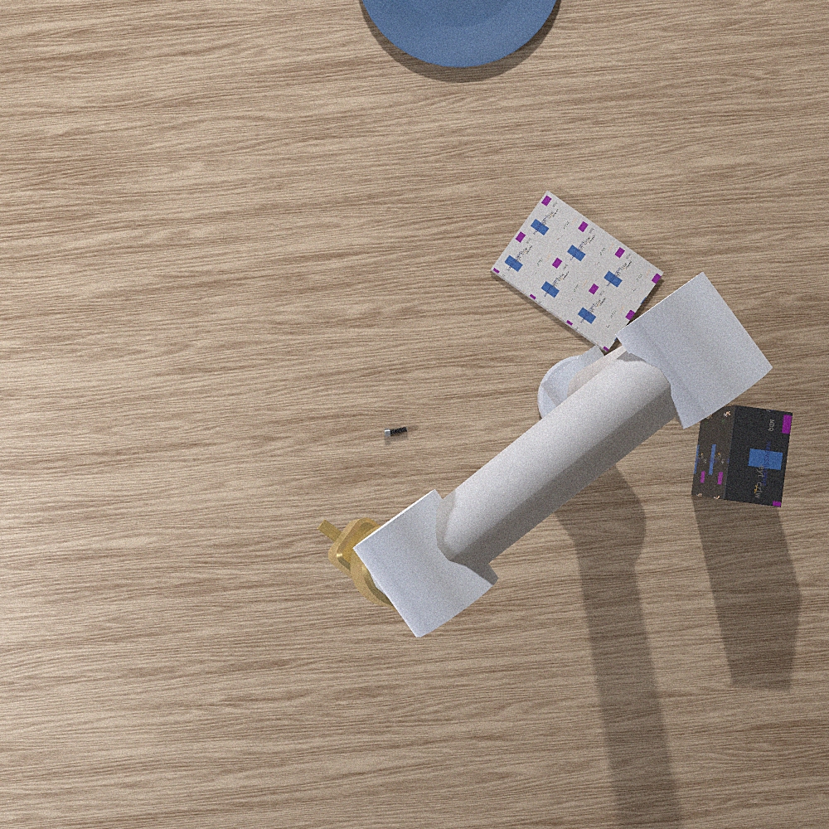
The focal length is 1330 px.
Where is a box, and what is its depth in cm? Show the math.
Location: (743, 455)
Opposite edges: (735, 501), (748, 406)
Apparent size = sqrt((748 - 735)^2 + (501 - 406)^2) = 96 px
Actual size ≈ 10.5 cm
Depth = focal length * actual size / apparent size = 1330 * 10.5 / 96 = 145.5 cm
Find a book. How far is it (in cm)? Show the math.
Location: (576, 271)
Opposite edges: (548, 311), (605, 231)
Apparent size = sqrt((605 - 548)^2 + (311 - 231)^2) = 98 px
Actual size ≈ 12.1 cm
Depth = focal length * actual size / apparent size = 1330 * 12.1 / 98 = 164.2 cm
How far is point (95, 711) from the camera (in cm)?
163.9
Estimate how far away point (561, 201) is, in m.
1.642
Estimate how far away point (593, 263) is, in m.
1.639
